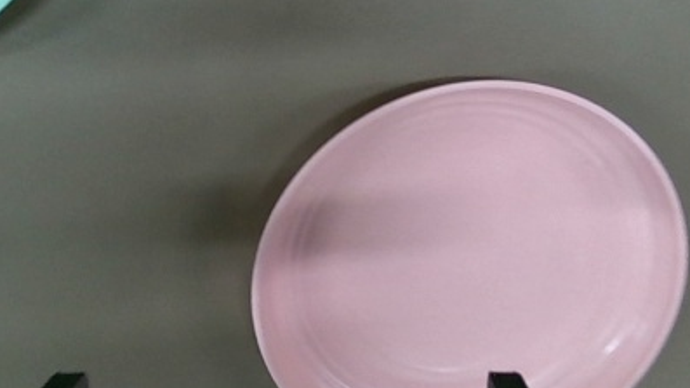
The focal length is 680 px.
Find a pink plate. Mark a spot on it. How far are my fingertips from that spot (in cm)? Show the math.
Where the fingertips would meet: pixel (289, 387), depth ≈ 16.4 cm
Pink plate: pixel (487, 228), depth ≈ 31.7 cm
Forward = object depth - fingertip depth = 31.7 - 16.4 = 15.3 cm
Right of the fingertips ≈ 8.3 cm
Down from the fingertips ≈ -1.7 cm
Distance = √(forward² + right² + down²) = √(15.3² + 8.3² + (-1.7)²) = 17.5 cm
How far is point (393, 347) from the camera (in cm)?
33.1
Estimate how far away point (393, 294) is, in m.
0.32
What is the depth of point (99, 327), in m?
0.32
